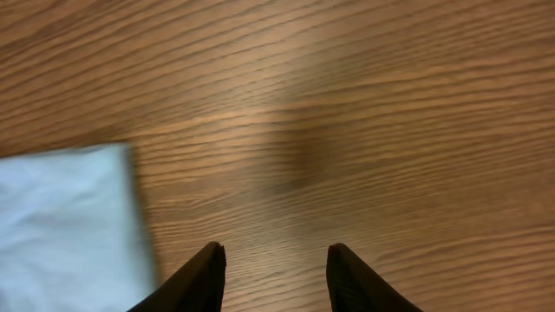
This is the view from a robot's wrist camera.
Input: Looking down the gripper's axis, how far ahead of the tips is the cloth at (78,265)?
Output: 13.8 cm
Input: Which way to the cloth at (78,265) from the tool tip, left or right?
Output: Left
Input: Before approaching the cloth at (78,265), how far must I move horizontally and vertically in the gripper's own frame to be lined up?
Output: Left: 20.1 cm, then down: 14.9 cm
